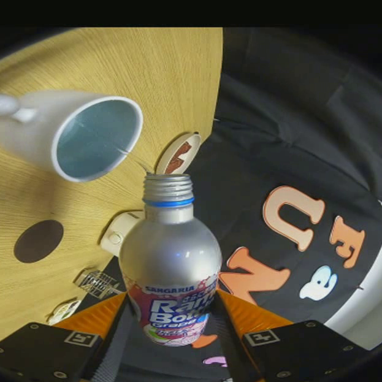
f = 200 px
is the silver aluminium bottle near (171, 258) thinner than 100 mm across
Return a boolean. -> True
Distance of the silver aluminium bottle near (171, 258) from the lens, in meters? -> 0.101 m
